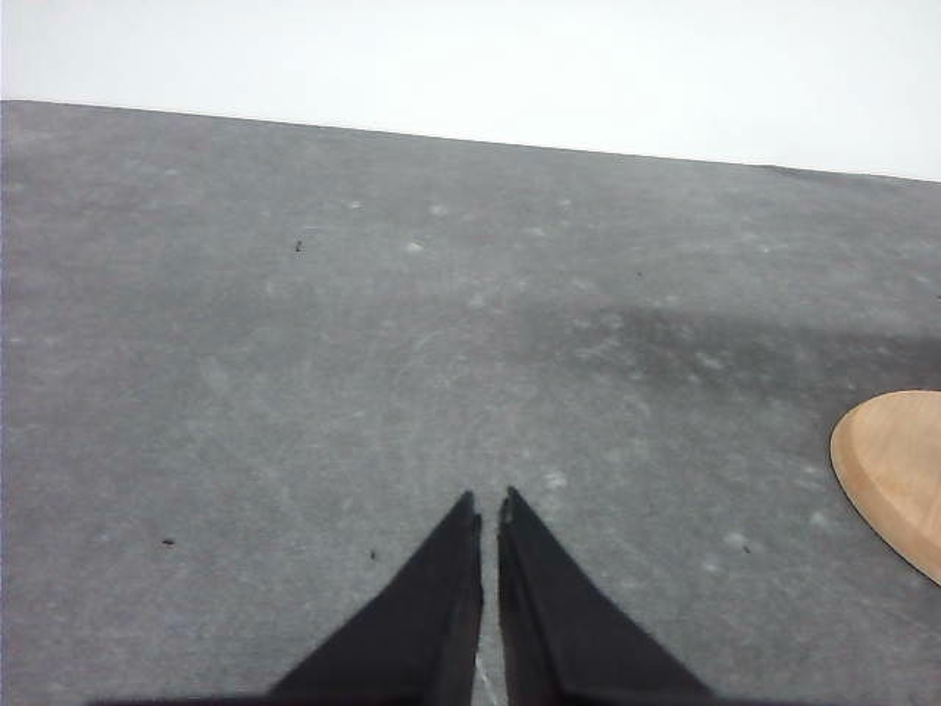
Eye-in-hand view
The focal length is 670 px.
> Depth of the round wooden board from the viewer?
0.319 meters
